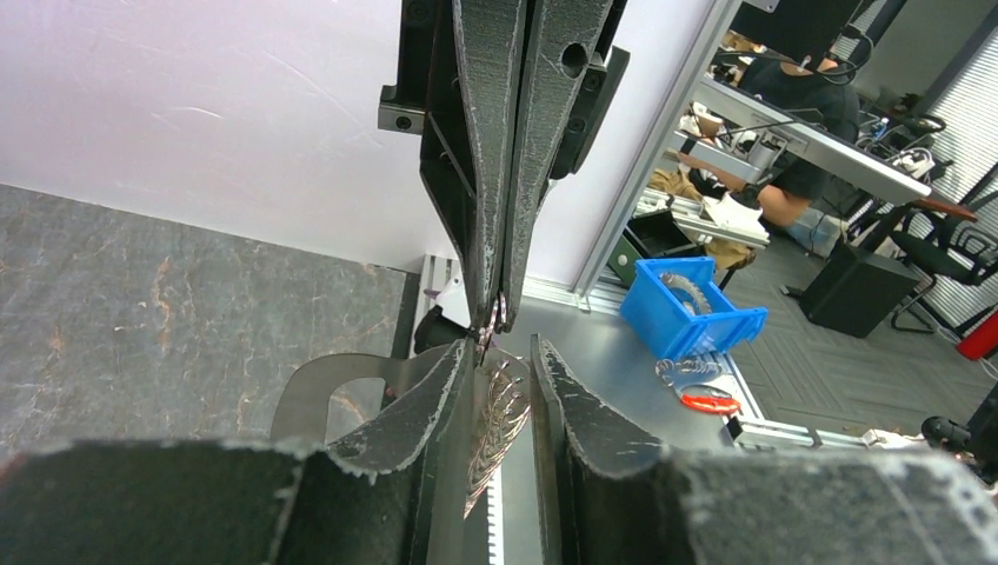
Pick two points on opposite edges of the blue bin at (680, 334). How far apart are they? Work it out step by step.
Physical span ≈ 18.3 cm
Edge pixels: (691, 258), (695, 355)
Span in the image = √((695 − 691)² + (355 − 258)²) = 97 px
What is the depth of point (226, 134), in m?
0.759
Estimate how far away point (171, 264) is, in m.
0.712
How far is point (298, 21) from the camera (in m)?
0.675
